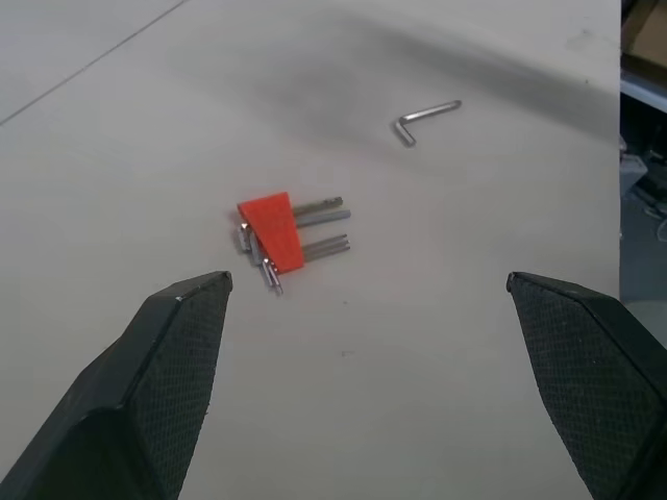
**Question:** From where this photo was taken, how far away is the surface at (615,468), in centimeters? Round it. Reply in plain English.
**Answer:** 6 cm, roughly.

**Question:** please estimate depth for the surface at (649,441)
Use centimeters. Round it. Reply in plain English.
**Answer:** Estimated at 6 cm.

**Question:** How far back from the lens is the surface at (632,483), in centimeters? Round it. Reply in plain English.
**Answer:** 6 cm, roughly.

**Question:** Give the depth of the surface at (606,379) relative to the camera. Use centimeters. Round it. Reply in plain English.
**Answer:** Depth: 7 cm.

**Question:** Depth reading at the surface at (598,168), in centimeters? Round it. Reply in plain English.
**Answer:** That's 30 cm.

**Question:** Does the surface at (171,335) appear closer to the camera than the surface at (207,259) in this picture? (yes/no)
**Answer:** yes

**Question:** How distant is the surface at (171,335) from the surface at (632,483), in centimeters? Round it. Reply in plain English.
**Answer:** Best guess: 8 cm.

